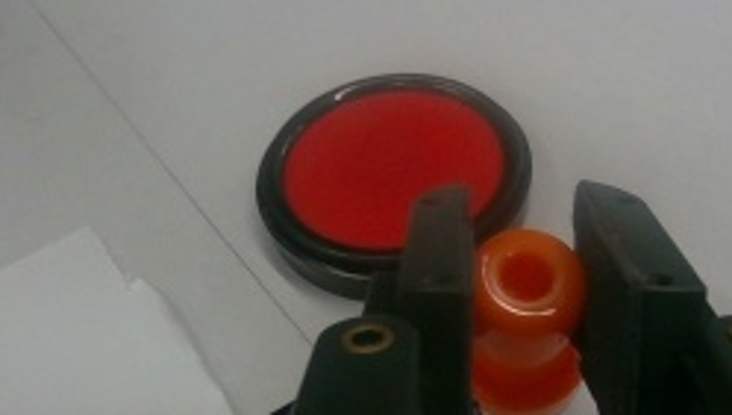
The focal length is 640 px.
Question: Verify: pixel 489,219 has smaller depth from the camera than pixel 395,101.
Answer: yes

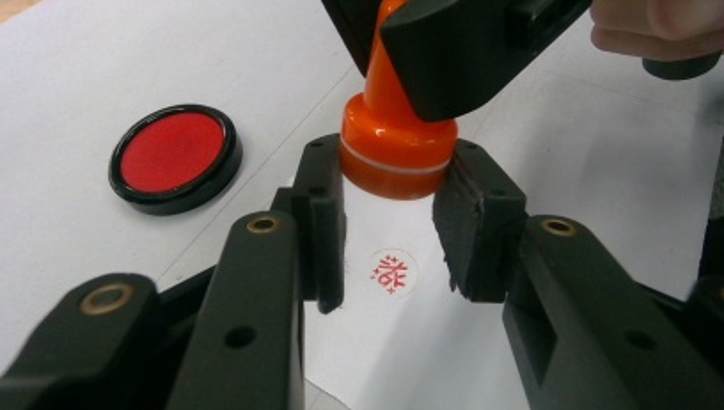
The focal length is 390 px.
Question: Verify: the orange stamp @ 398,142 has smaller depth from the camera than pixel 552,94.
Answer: yes

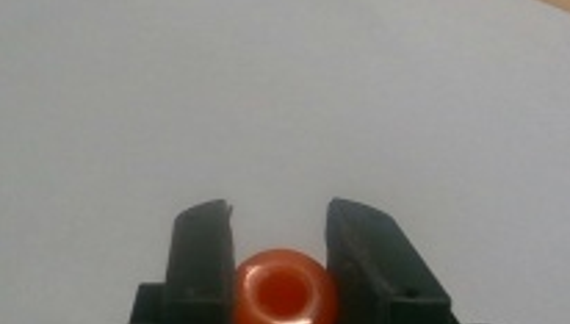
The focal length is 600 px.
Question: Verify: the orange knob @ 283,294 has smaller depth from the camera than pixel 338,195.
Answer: yes

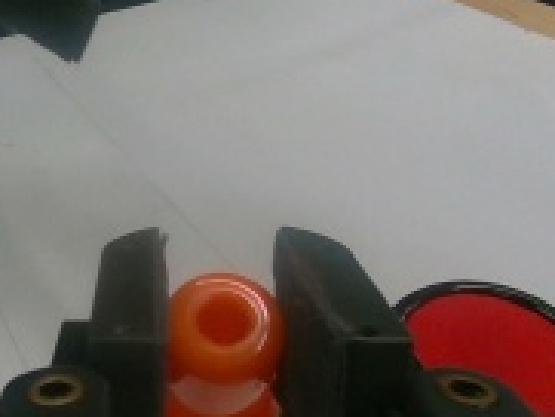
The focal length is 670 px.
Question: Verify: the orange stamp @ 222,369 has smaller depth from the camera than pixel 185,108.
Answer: yes

